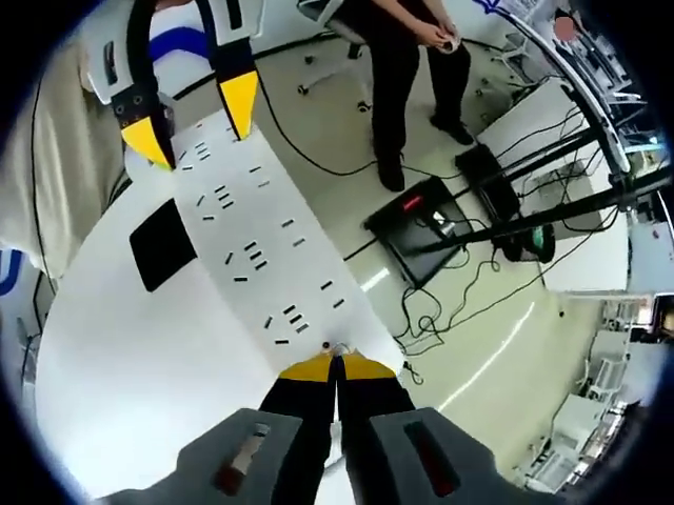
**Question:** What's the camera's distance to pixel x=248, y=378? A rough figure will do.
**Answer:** 12 centimeters

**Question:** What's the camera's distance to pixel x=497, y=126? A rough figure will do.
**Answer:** 87 centimeters

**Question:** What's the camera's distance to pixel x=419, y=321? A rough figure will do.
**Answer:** 92 centimeters

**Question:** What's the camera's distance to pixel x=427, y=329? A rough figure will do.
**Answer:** 92 centimeters

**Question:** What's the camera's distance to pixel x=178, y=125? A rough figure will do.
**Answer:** 85 centimeters

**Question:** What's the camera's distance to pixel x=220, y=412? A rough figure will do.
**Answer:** 12 centimeters

